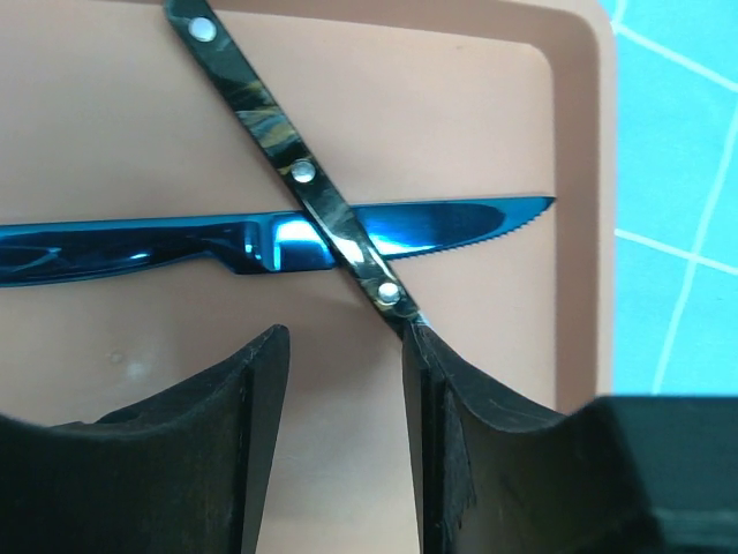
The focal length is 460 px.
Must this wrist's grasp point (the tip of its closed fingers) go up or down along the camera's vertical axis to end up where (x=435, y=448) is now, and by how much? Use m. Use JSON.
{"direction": "down", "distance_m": 0.020}

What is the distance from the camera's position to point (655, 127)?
0.203m

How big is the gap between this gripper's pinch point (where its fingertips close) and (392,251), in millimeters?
33

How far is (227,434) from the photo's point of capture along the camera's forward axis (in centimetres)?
8.5

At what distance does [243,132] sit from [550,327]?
137mm

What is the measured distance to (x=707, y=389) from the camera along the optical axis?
235mm

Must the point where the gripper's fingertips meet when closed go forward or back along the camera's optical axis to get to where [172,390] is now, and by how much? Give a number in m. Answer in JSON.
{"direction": "back", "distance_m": 0.060}

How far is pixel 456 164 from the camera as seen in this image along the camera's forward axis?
0.537ft

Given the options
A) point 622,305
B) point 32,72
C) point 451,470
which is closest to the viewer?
point 451,470

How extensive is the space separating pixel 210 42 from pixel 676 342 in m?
0.243

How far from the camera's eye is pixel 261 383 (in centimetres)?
11.3

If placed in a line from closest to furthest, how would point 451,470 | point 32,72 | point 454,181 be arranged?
point 451,470 < point 32,72 < point 454,181

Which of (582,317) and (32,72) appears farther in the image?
(582,317)

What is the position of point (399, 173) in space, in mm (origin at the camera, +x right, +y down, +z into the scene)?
(10, -37, 158)

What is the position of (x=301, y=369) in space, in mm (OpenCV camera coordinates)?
(-23, 30, 156)

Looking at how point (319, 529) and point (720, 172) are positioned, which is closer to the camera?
point (319, 529)

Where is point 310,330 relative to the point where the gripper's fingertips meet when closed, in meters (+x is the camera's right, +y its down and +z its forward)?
(-0.012, 0.000, 0.006)

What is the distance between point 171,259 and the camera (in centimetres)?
13.7

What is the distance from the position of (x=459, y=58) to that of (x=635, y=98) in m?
0.094

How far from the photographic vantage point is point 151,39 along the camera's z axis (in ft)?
0.434

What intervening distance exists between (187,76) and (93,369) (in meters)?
0.094

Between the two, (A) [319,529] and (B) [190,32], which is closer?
(B) [190,32]

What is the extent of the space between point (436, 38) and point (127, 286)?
0.132 meters

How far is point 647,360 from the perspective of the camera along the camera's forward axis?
0.723 feet

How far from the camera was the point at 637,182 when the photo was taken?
0.204 meters

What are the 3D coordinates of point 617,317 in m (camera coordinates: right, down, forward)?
(0.116, 0.017, 0.212)

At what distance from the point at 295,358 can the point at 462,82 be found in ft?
0.373
